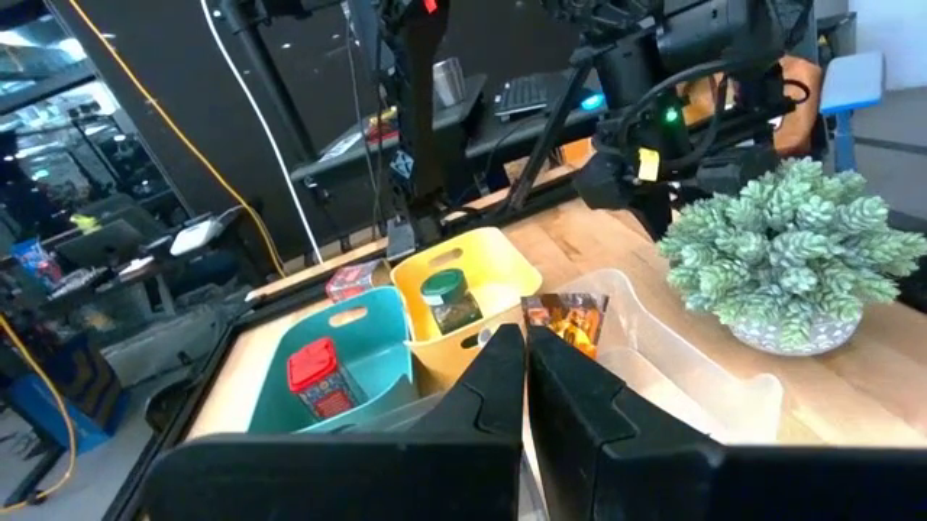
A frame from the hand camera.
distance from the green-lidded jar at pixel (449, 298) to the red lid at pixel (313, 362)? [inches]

My estimate is 5.7 inches.

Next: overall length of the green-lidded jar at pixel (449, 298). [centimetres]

It's 5.7 centimetres long.

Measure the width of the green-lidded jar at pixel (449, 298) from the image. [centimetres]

My estimate is 3.9 centimetres.

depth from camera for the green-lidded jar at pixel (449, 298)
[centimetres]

Depth: 43.0 centimetres.

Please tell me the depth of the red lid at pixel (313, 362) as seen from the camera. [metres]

It's about 0.444 metres away.

